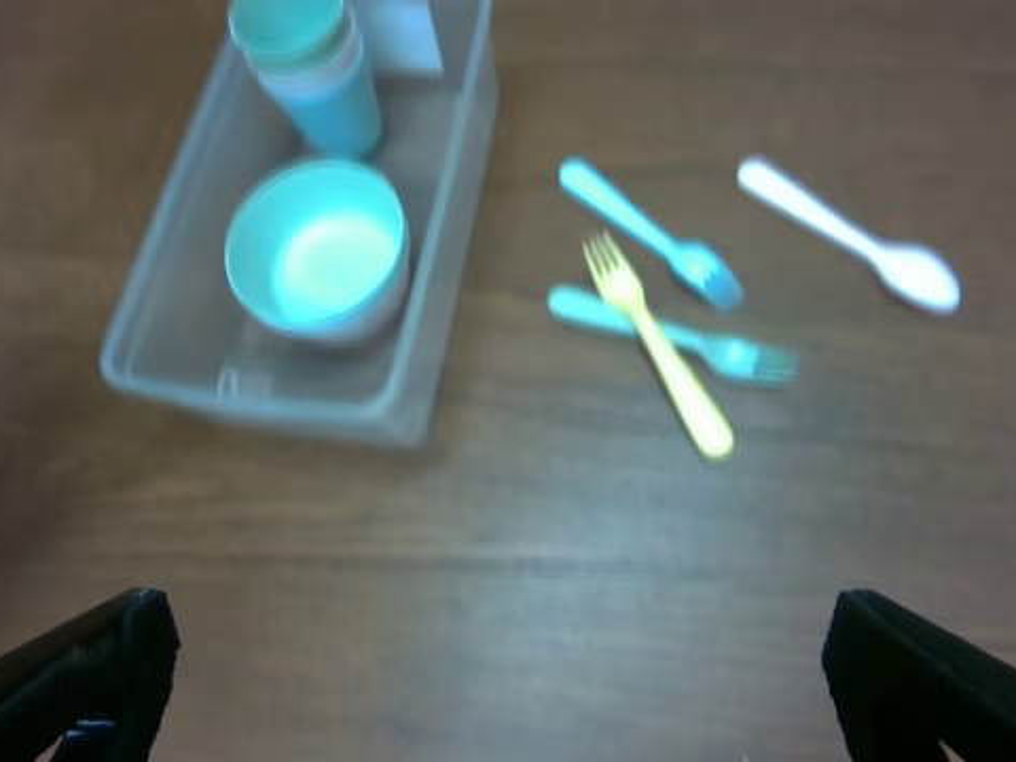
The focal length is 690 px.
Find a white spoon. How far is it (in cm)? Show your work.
Pixel: (911, 267)
Opposite edges: (746, 160), (958, 301)
Size in the image = √((958 − 746)² + (301 − 160)²) = 255 px
True size ≈ 15.9 cm
Depth = focal length × true size ÷ size in the image = 690 × 15.9 ÷ 255 = 43.0 cm
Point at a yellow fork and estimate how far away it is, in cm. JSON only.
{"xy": [610, 267], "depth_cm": 45.2}
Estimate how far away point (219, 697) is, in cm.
41.1
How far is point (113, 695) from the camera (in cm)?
8.2
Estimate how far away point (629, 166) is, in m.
0.495
